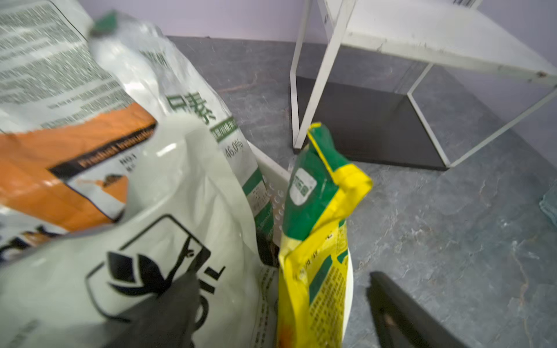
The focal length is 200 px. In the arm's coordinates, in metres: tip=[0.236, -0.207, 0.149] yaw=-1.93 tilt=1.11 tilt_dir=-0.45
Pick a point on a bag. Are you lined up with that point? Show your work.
Bag: pixel (130, 47)
Going straight down, the gripper lands at: (257, 305)
Offset right in the picture ≈ -0.085 m
Offset up in the picture ≈ 0.089 m
Picture right, in the arm's axes = (cos(yaw), sin(yaw)) = (cos(-1.93), sin(-1.93)) = (-0.352, -0.936)
Picture up, in the arm's axes = (-sin(yaw), cos(yaw)) = (0.936, -0.352)
Move = offset right · picture right + offset up · picture up = -0.085 · (-0.352, -0.936) + 0.089 · (0.936, -0.352) = (0.113, 0.048) m
Goal = tip + move = (0.236, -0.207) + (0.113, 0.048) = (0.349, -0.159) m
Distance to move = √(0.113² + 0.048²) = 0.123 m
Lined up (within 0.02 m)? 0.123 ≥ 0.02, so no
